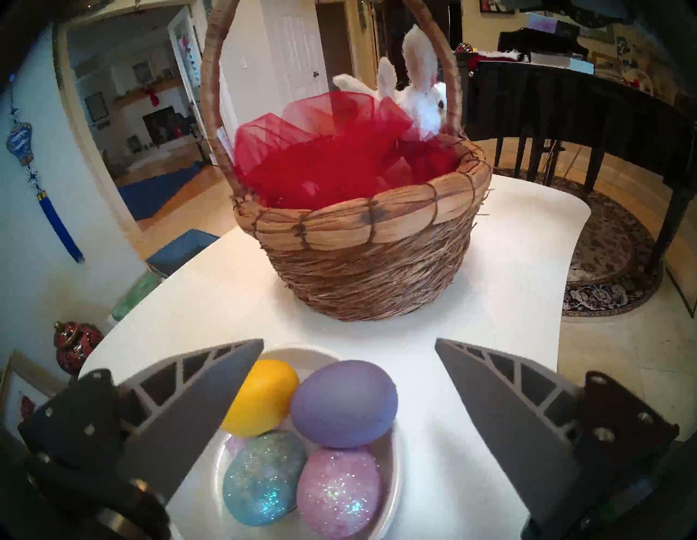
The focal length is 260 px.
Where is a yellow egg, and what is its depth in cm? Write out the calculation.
Position in the image: (263, 396)
Endpoints: (245, 437), (284, 362)
Apparent size = sqrt((284 - 245)**2 + (437 - 362)**2) = 85 px
Physical size ~ 4.7 cm
Distance from the camera = focal length * physical size / apparent size = 260 * 4.7 / 85 = 14.4 cm
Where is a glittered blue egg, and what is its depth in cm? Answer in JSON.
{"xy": [263, 476], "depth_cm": 11.8}
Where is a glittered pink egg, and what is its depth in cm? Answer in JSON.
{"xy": [337, 490], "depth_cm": 10.4}
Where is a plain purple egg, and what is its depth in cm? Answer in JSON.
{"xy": [345, 403], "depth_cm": 11.4}
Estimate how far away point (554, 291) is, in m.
0.244
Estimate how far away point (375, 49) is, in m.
3.721
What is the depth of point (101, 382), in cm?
5.2
